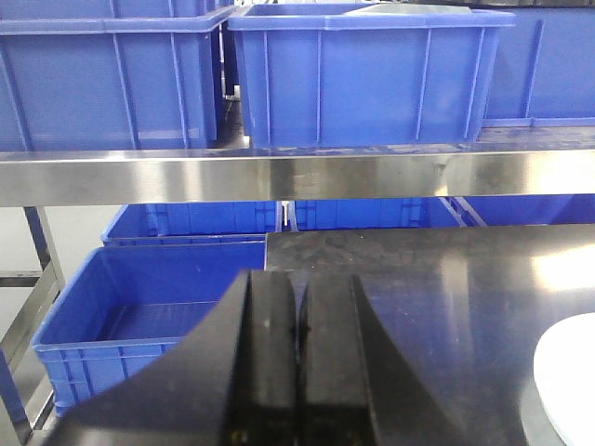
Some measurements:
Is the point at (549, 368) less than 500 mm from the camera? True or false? True.
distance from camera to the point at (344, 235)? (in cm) I'd say 59.1 cm.
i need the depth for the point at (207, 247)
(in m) Close to 1.083 m.
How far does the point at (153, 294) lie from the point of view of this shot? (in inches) Roughly 44.4 in.
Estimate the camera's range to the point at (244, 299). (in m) The camera is 0.100 m from the point at (244, 299).
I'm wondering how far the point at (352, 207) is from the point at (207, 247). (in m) About 0.460 m, straight-line.
